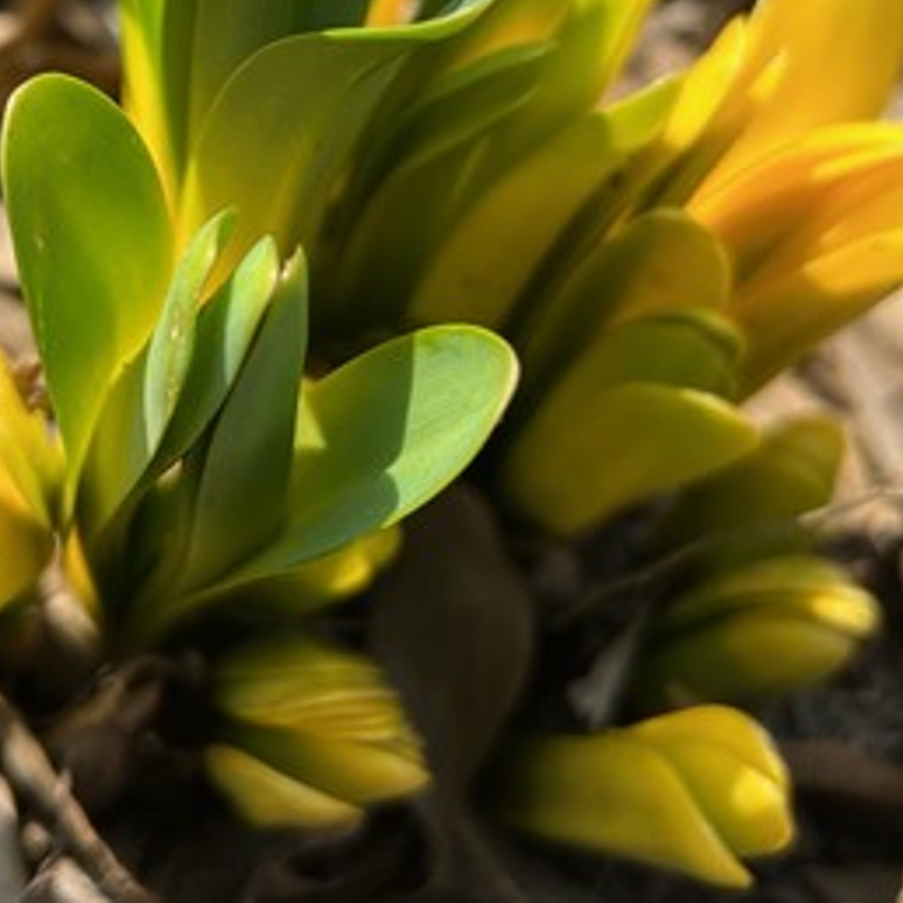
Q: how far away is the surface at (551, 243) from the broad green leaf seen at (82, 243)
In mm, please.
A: Roughly 73 millimetres in a straight line.
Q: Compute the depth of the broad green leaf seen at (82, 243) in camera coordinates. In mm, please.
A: I'd estimate 394 millimetres.
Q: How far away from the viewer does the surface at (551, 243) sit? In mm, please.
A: The surface at (551, 243) sits about 440 millimetres away.
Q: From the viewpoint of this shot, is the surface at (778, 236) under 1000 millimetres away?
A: Yep.
